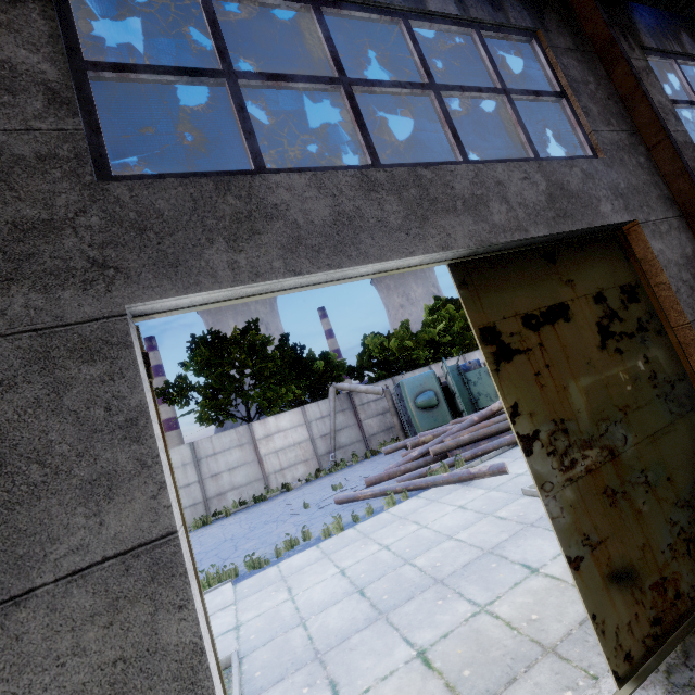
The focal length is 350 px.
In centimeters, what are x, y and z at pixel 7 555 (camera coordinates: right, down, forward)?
(-168, 103, 171)

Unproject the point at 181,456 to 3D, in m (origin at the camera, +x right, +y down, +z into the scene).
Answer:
(-8.00, 5.27, 16.78)

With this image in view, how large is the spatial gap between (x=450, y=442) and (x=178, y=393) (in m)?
16.0

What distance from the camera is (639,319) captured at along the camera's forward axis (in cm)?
416

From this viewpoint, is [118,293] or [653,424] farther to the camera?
[653,424]

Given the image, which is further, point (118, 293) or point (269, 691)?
point (269, 691)

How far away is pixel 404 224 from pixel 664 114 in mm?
5491

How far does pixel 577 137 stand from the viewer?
4.62 meters

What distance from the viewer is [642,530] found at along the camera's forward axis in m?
3.33

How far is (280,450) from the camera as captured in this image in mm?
18375

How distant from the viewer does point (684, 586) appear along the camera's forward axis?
3.31 meters

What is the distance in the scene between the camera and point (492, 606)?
4.43m

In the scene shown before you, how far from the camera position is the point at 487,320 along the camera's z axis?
3.39 m

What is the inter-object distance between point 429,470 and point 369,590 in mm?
5724

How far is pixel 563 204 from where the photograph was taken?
391cm

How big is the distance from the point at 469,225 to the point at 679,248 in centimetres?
328

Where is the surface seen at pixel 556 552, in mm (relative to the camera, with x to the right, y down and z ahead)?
(3062, 2998, 5090)

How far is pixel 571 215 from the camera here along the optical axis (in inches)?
154

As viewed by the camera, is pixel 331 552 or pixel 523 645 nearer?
pixel 523 645

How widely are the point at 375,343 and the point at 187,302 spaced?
2219 cm

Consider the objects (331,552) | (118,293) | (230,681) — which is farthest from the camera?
(331,552)

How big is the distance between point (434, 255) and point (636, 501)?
10.2 ft

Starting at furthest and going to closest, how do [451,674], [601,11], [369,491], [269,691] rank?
[369,491] > [601,11] > [269,691] > [451,674]
